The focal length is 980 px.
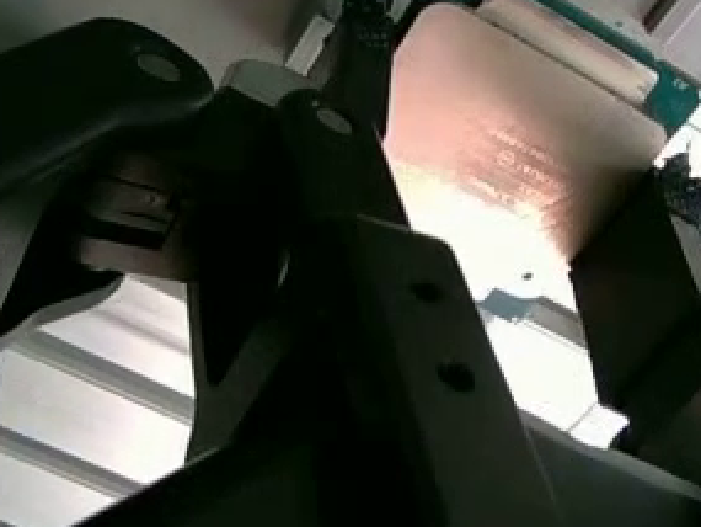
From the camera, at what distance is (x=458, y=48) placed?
133mm

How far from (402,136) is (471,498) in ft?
0.267

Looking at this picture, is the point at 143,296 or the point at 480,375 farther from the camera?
the point at 143,296

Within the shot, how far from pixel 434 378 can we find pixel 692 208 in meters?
0.078

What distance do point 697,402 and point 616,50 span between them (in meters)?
0.052

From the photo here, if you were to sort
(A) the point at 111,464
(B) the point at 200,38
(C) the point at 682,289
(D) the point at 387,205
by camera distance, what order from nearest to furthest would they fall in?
(D) the point at 387,205, (C) the point at 682,289, (B) the point at 200,38, (A) the point at 111,464

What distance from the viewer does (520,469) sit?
0.073m

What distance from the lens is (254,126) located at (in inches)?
4.43

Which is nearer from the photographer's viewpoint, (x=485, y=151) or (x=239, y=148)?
(x=239, y=148)

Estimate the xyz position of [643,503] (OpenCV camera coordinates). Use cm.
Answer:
(2.5, 2.1, 8.4)

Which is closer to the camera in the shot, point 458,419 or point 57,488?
point 458,419

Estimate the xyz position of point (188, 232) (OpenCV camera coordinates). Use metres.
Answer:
(-0.017, -0.003, 0.108)

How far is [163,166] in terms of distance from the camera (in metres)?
0.104

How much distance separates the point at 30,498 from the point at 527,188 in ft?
0.698

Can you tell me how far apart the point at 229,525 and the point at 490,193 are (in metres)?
0.088

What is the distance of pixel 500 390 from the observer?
0.260ft

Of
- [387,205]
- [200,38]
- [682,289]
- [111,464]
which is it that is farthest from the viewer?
[111,464]

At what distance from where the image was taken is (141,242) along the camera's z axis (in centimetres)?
10.7

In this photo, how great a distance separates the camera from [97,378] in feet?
0.888

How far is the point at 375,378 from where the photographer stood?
7.6cm

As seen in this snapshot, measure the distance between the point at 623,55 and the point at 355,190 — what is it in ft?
0.185

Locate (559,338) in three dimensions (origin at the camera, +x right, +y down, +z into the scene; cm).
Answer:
(5.3, 1.9, 24.7)

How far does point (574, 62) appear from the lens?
0.443 ft
